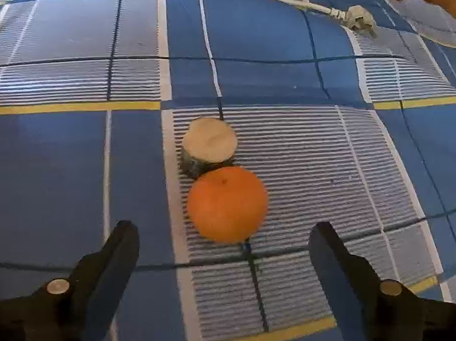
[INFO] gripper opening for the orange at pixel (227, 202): 0.039 meters
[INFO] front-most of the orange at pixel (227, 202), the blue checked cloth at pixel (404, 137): the orange
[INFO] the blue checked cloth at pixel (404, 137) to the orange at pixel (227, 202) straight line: 0.183 meters
